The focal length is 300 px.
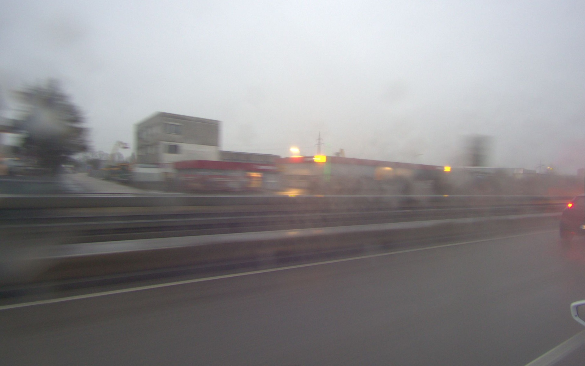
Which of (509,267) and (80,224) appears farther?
(509,267)

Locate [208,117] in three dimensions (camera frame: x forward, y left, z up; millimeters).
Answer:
(55109, 15868, 11859)

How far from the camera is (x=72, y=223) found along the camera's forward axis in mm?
5119

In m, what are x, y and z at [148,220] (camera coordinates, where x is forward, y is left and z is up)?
(5.60, 2.74, -0.64)

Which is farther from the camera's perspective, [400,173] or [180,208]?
[400,173]

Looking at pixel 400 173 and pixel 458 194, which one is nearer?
pixel 458 194

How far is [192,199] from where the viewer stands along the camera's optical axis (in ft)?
19.2

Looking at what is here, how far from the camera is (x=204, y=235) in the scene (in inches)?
228

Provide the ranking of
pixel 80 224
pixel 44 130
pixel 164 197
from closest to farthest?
pixel 80 224 → pixel 164 197 → pixel 44 130

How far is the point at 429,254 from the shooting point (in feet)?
21.3

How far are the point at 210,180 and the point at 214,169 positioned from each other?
18.1 feet

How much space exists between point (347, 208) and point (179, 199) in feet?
15.5

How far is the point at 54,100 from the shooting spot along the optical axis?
3096 cm

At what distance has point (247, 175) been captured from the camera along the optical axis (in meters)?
34.7

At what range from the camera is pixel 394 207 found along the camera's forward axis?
30.7ft

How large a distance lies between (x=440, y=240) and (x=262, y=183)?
2891cm

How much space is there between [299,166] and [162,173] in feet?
82.1

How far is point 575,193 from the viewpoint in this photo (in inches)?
305

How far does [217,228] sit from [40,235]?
270cm

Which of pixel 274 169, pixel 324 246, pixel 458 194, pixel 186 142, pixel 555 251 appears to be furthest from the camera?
pixel 186 142

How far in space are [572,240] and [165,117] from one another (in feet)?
174

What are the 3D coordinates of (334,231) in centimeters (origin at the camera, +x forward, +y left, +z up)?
(843, -111, -123)

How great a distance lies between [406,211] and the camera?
8779 mm
